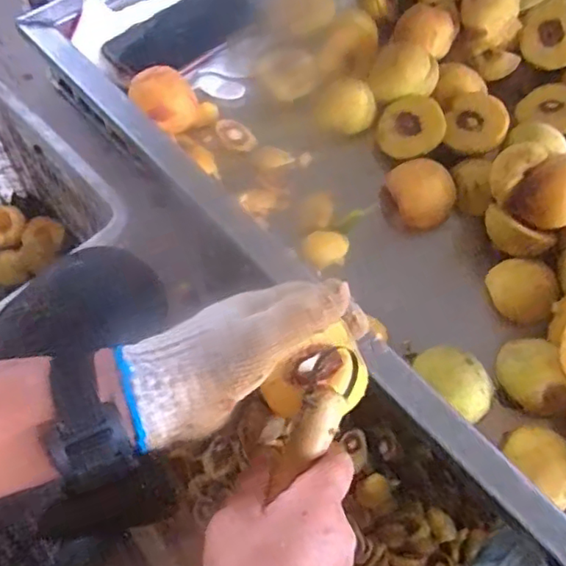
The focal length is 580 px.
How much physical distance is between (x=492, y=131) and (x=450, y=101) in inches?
2.22

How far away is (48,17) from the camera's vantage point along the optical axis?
53.7 cm

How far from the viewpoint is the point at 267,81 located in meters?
0.569

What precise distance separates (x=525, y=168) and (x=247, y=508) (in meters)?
0.341

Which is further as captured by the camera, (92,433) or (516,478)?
(516,478)

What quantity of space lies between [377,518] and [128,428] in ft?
1.265

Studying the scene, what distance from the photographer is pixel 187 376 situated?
287 millimetres

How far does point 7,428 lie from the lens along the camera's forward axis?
276 mm

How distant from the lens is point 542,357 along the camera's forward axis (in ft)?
1.405

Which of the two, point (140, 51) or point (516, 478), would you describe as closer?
point (516, 478)

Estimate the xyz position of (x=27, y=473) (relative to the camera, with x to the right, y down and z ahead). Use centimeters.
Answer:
(-12.5, 9.3, 28.6)

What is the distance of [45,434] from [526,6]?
568 mm

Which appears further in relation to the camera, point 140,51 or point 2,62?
point 2,62

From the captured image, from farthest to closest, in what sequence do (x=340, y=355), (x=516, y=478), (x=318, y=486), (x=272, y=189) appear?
(x=272, y=189), (x=516, y=478), (x=340, y=355), (x=318, y=486)

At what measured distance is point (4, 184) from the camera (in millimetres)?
928

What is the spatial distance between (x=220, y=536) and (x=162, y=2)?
53.4cm

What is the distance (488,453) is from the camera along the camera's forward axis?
372 millimetres

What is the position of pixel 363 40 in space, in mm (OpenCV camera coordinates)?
(78, -237, 569)

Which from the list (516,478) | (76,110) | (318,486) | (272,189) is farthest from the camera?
(76,110)

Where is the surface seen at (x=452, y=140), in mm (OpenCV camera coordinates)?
(153, -129, 527)

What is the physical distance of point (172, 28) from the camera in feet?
2.045

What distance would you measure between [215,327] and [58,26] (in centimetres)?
38.5

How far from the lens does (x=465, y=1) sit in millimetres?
578
